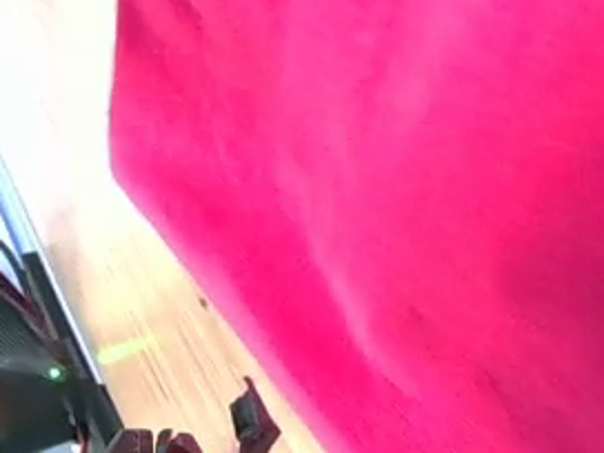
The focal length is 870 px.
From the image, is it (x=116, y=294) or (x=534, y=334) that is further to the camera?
(x=116, y=294)

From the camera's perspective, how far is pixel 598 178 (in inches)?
4.15

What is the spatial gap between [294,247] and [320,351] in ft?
0.076

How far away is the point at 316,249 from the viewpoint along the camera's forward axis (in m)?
0.180

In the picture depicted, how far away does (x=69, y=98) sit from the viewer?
365 mm

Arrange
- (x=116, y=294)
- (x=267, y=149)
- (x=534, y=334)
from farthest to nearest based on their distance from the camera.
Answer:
(x=116, y=294) → (x=267, y=149) → (x=534, y=334)

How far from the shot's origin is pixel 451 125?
0.424 ft

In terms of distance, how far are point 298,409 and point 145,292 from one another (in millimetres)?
168

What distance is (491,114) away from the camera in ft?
0.396

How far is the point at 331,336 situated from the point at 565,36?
9.0cm

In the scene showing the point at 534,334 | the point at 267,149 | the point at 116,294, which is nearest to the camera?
the point at 534,334

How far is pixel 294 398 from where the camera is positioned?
188mm

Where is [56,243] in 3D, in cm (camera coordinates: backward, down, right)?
(-49.5, 0.9, -14.2)

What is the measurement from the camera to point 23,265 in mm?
584

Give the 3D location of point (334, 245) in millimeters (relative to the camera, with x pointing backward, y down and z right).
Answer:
(-170, 4, 6)

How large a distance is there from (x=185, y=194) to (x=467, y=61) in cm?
11.1

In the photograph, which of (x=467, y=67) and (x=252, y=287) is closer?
(x=467, y=67)

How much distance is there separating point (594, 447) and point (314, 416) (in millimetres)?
74

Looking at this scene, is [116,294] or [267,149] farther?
[116,294]

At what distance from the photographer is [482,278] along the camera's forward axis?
0.428 ft

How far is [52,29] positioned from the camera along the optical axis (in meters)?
0.359

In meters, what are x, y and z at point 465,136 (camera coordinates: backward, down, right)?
(-0.127, -0.012, 0.022)

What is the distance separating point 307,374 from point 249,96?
60 mm
